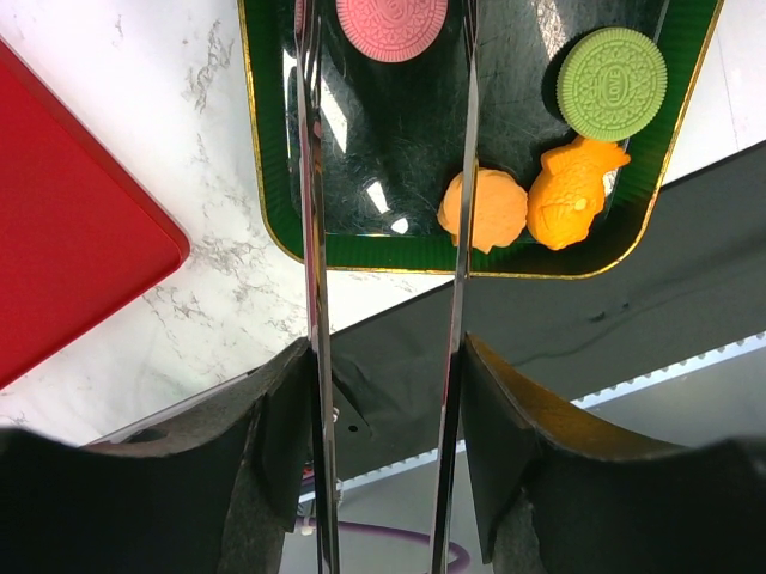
Could you tell me how far to the left or right the red tray near 86,242 is from the fingers in millimetres? No need to be exact. Digits only. Positive means right.
-163
How far does the hand need to go straight ahead to be even with the pink cookie near 391,30 in millimetres? No need to be exact. Digits only.
122
How far ahead, along the approach direction, is the red tray near 86,242 from the gripper fingers in millimetres? No need to be exact. Digits only.
101
left/right distance from the fingertips to the pink cookie near 391,30
Use millimetres. No need to be exact. Digits only. Positive means right.
3
